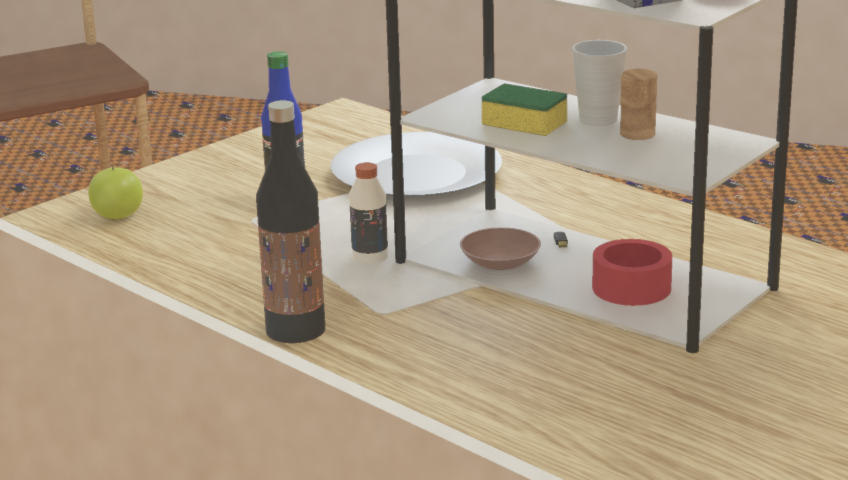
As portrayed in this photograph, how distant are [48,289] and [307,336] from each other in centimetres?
33.5

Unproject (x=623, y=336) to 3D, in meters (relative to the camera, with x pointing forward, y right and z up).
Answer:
(2.069, 0.248, -0.120)

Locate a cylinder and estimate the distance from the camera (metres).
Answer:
(638,104), 2.086 metres

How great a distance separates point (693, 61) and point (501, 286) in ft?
9.110

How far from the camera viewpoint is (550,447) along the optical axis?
183.4cm

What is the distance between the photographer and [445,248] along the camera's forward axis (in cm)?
230.6

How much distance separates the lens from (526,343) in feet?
6.757

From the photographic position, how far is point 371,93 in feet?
16.976

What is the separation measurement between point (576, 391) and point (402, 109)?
3279 millimetres

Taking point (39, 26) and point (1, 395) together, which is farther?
point (39, 26)

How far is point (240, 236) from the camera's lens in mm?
2383

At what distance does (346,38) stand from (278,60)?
276.9cm

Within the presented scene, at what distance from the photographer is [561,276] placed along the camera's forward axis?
221.4 cm

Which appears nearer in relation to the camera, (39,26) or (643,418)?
(643,418)

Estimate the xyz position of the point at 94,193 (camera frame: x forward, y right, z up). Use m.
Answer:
(2.417, -0.478, 0.067)

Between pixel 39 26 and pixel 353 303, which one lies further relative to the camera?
pixel 39 26

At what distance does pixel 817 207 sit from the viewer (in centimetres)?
438.8

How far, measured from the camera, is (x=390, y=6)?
2.130 metres

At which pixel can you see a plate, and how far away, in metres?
(421, 162), 2.610 metres
